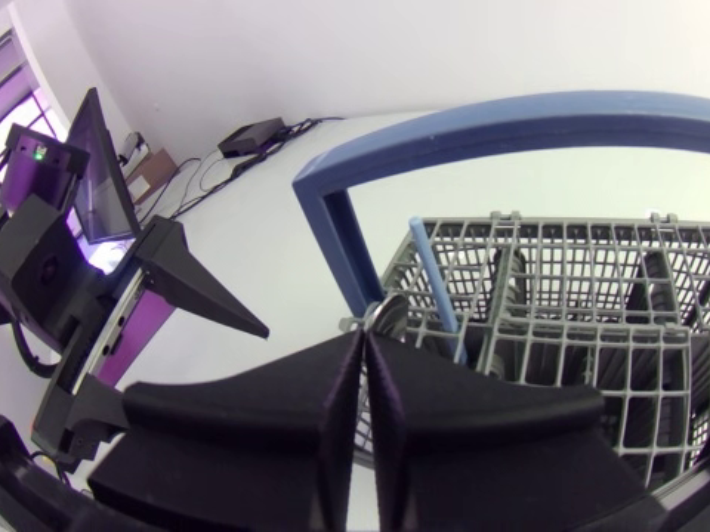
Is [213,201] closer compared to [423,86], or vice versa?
[423,86]

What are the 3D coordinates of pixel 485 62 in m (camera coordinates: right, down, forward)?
(0.235, -0.367, 0.494)

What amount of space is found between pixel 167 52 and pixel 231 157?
614mm

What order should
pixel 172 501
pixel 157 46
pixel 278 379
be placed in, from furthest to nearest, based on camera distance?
pixel 157 46
pixel 278 379
pixel 172 501

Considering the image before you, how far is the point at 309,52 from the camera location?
2.273 feet

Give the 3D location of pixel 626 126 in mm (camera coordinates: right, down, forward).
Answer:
(57, -29, 49)

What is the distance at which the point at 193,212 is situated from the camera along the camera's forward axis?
0.778 m

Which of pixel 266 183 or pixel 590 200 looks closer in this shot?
pixel 590 200

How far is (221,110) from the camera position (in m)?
1.102

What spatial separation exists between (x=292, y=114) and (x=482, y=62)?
1.958 ft

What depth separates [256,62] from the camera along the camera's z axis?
811 mm

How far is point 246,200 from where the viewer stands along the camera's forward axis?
0.676 metres

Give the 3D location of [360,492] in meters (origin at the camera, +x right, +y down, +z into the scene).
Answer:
(0.002, 0.170, 0.210)

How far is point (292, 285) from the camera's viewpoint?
1.352 ft

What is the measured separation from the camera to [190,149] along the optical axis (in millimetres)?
1544

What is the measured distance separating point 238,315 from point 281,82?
2.828 feet

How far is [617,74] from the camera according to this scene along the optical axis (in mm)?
353

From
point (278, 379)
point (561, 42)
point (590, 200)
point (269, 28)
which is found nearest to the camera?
point (278, 379)

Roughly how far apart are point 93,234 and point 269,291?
0.888m

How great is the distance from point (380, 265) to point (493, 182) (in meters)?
0.183

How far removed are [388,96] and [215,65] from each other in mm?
664

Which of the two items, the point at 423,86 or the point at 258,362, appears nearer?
the point at 258,362

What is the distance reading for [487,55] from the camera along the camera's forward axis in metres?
0.481
